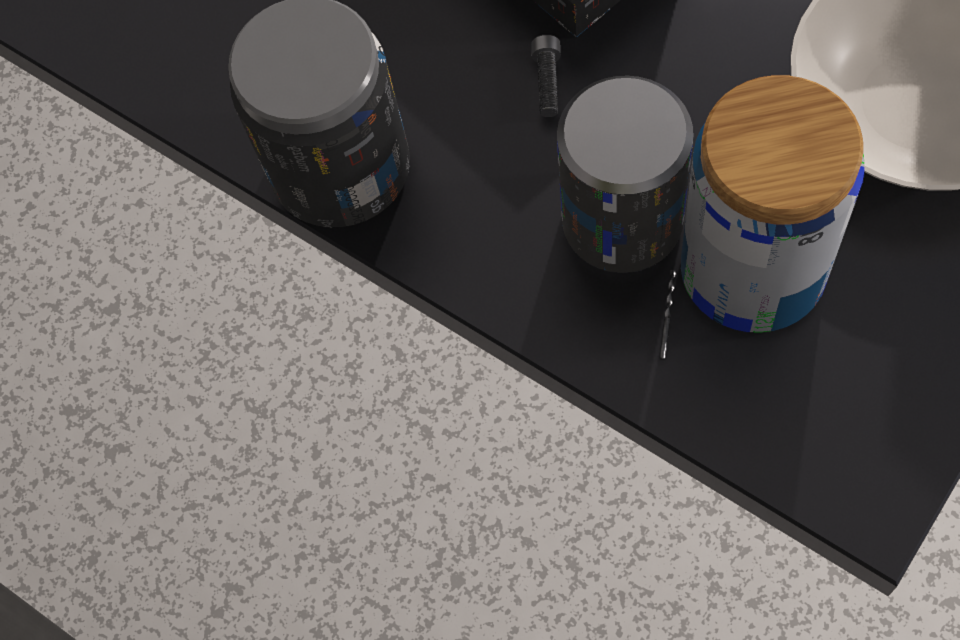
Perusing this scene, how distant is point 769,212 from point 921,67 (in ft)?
0.846

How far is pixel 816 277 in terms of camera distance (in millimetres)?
775

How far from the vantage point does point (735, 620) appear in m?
1.500

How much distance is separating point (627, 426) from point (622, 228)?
0.386 feet

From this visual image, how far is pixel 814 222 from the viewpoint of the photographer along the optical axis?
70.6 cm

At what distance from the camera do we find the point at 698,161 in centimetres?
72.5

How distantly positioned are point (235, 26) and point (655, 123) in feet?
1.075

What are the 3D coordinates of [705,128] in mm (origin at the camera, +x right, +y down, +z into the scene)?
(114, -97, 714)

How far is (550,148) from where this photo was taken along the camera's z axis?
0.891 metres

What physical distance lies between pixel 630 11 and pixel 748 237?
26.5 centimetres

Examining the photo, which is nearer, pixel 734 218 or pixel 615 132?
pixel 734 218

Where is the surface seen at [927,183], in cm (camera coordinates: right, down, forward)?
(26.4, -8.0, 83.3)

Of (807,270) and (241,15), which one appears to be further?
(241,15)

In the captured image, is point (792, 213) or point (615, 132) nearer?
point (792, 213)

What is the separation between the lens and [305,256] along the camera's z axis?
1.707 m

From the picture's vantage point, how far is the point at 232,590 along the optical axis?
155.7 centimetres

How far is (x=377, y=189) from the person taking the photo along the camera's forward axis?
33.54 inches
